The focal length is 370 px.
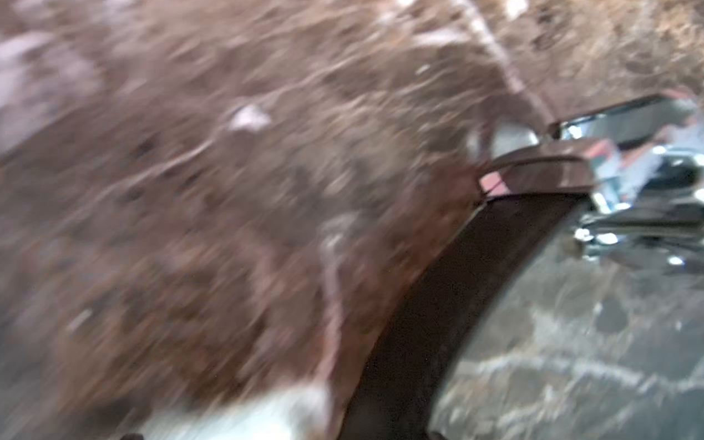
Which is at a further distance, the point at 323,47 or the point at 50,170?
the point at 323,47

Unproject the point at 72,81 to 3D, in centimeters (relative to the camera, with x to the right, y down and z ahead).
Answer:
(-7.0, -3.3, 8.4)

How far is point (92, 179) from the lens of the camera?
0.09 meters

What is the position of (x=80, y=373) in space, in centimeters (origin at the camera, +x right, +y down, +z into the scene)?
(-7.2, 3.8, 8.6)

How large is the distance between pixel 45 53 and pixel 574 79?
0.531ft

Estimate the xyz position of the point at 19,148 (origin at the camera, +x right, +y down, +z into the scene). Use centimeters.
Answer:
(-8.2, -1.7, 8.0)

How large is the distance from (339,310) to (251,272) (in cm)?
3.0

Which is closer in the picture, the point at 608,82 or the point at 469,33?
the point at 469,33

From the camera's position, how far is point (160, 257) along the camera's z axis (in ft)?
0.31

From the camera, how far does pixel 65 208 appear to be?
0.08m

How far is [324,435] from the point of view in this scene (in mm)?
116

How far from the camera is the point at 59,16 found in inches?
3.27

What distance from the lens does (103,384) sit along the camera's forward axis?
0.09m

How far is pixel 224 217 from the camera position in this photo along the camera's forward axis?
0.10 metres

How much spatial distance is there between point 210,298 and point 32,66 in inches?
2.78

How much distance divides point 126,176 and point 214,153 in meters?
0.02

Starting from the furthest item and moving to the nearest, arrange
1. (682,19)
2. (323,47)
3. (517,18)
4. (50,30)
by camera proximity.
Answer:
(682,19) > (517,18) > (323,47) > (50,30)

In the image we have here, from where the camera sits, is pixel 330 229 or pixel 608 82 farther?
pixel 608 82

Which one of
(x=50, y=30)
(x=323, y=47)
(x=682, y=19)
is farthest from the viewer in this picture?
(x=682, y=19)

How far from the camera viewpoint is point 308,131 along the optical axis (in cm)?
11.0

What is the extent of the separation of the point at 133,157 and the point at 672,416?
0.736 ft

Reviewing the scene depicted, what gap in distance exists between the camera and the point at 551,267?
0.15m
